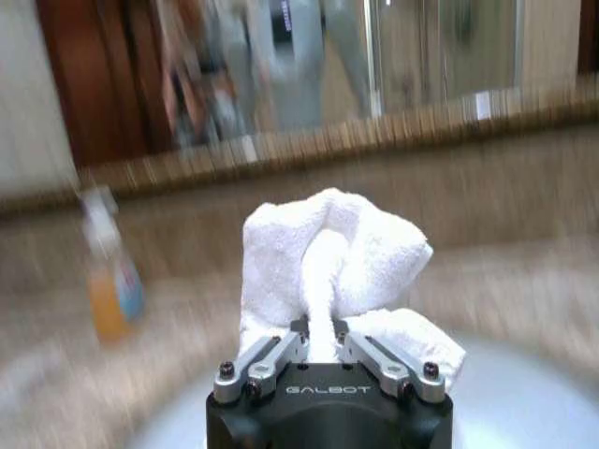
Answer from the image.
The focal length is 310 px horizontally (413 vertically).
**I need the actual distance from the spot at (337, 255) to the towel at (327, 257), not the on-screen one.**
0.7 centimeters.

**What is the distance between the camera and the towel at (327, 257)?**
19.0 centimeters.

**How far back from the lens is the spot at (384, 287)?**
18.5 centimeters.

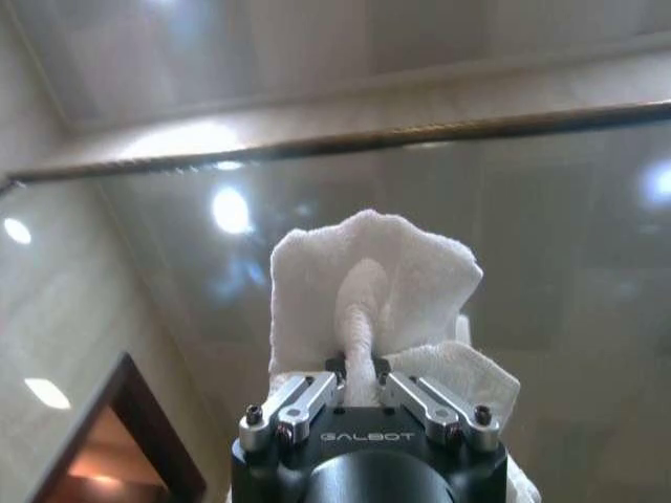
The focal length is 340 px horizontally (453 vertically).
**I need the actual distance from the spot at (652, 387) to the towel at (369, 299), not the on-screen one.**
141.4 centimeters.

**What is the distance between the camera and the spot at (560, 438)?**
129.7 centimeters.

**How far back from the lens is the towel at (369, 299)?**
18.7 centimeters.

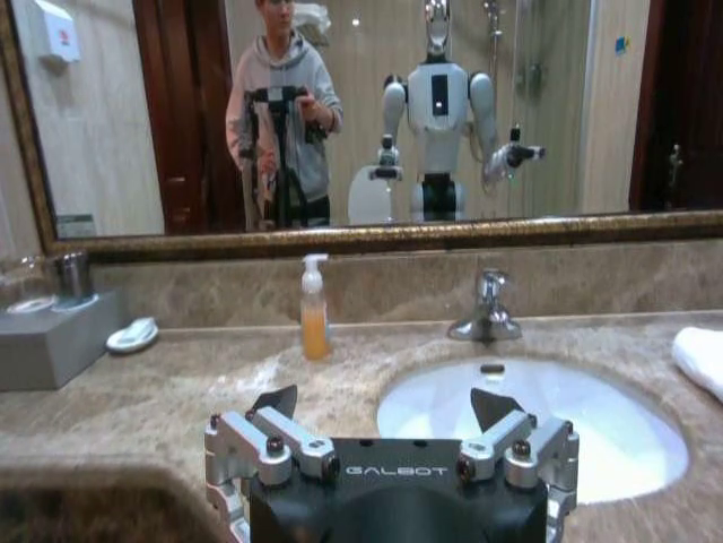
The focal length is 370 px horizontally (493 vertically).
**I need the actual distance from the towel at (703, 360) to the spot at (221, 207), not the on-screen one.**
160.7 centimeters.

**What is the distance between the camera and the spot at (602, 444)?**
44.1 centimeters.

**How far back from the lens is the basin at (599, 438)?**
45.1 centimeters.

